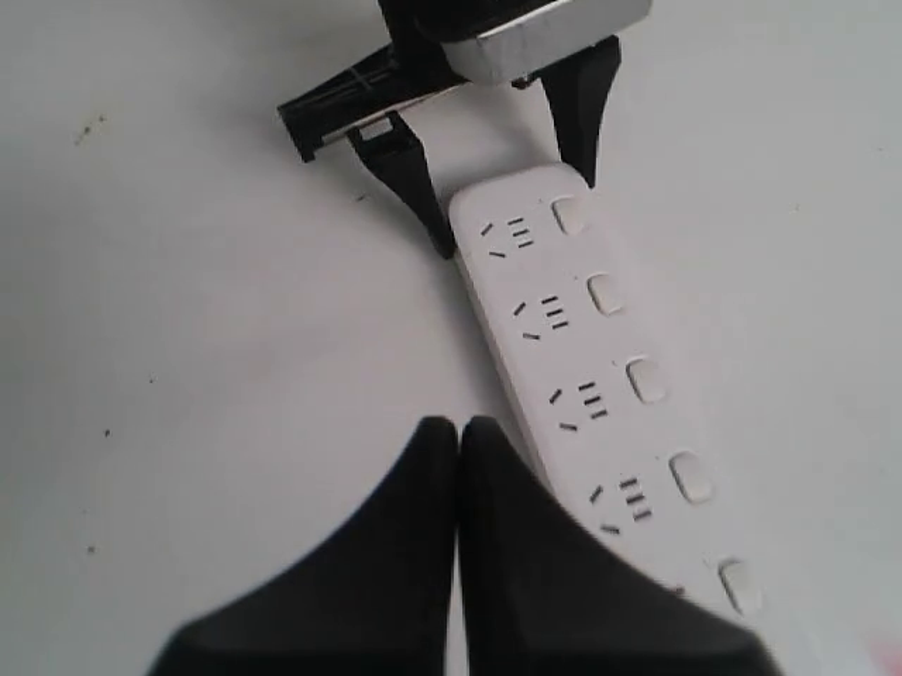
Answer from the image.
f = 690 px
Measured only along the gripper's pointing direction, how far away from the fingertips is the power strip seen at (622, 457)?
15.2 centimetres
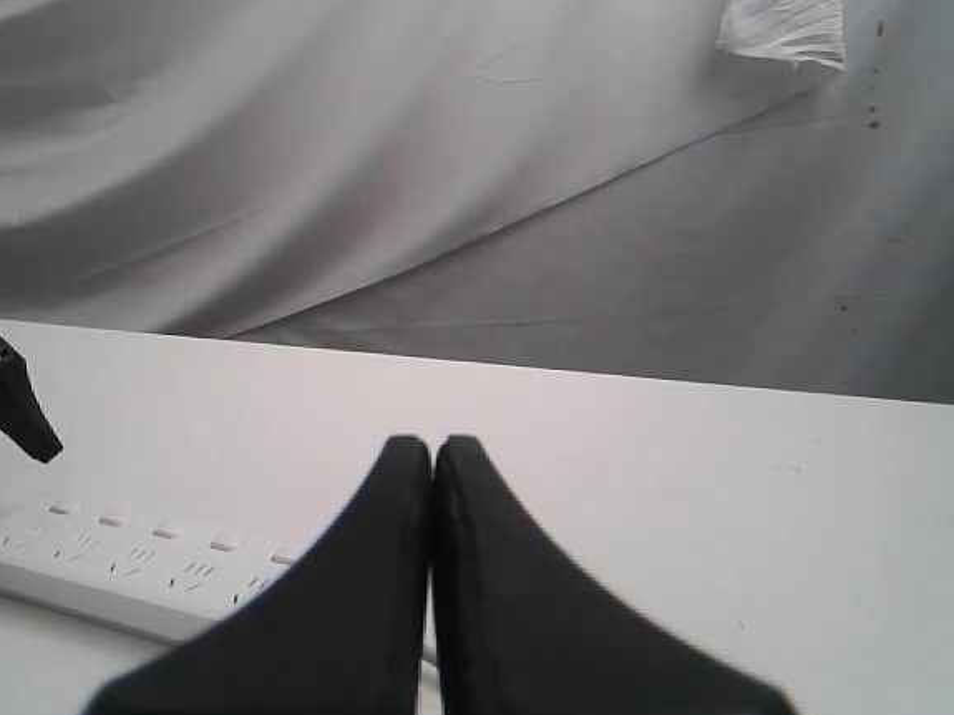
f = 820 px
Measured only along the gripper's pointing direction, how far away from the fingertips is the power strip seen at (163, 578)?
26.9 centimetres
